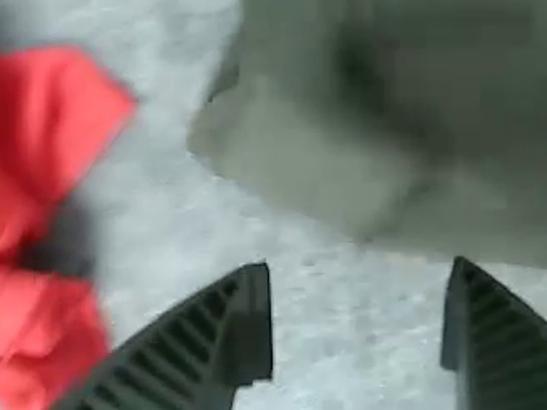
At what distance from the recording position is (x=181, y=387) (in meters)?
0.102

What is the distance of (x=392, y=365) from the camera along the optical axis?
10.11 inches

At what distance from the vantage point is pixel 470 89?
0.691 ft

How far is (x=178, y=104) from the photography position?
24.9 cm

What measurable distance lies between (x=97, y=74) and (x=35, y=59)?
0.066 feet

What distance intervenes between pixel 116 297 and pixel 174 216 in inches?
1.43

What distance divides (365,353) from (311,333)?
0.019m

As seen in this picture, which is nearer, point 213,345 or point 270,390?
point 213,345

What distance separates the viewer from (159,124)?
0.827 feet

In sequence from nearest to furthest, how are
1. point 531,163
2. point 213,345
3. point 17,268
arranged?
point 213,345 → point 531,163 → point 17,268

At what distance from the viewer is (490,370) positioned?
0.335 feet

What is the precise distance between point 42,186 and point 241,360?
155 millimetres

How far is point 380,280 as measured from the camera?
9.88 inches

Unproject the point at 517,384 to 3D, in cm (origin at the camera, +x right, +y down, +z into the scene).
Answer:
(3.2, 2.3, 9.9)

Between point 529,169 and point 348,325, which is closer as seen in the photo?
point 529,169

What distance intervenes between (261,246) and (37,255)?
7.9 cm

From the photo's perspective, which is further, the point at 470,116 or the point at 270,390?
the point at 270,390

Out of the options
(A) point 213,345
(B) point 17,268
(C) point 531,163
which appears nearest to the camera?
(A) point 213,345

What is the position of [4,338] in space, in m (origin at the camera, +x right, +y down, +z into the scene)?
(-0.079, 0.039, 0.230)

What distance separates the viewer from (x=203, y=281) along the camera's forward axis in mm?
262

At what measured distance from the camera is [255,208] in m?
0.253

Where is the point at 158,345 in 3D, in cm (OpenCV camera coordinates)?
(-1.7, 2.0, 11.2)

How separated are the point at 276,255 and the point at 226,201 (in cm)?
2.5
